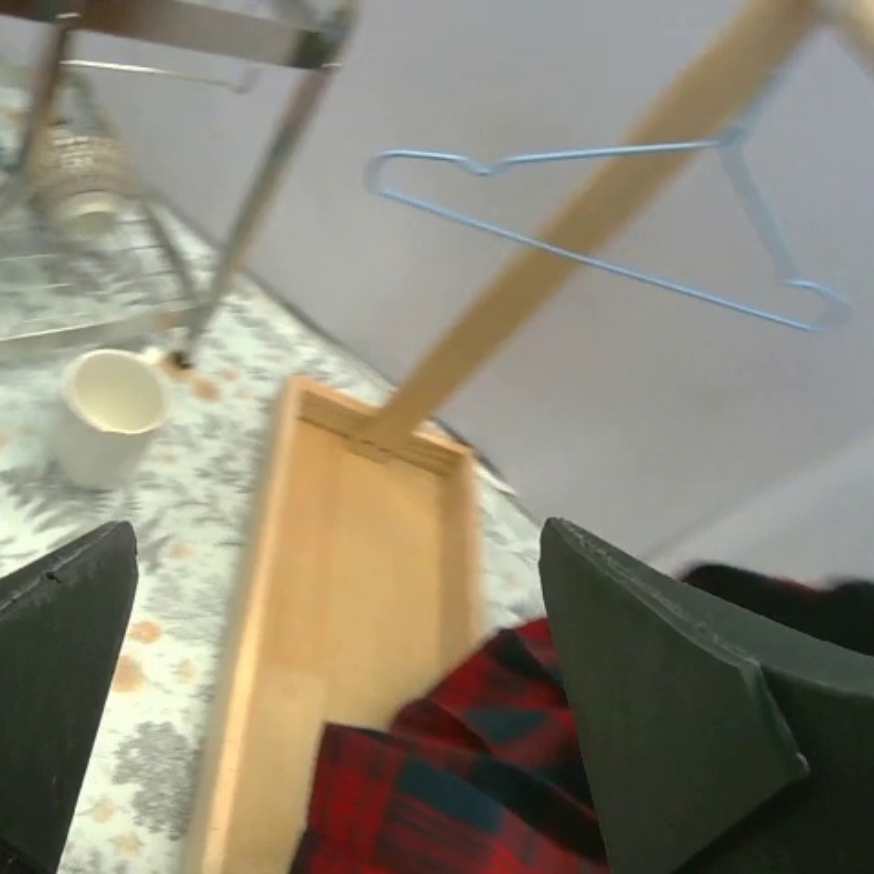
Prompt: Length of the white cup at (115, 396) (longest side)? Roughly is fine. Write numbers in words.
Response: one hundred nineteen millimetres

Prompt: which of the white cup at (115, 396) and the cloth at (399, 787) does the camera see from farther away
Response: the white cup

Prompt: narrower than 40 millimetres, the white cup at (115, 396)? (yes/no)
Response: no

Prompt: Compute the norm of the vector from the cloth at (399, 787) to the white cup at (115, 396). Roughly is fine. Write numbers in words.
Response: four hundred twelve millimetres

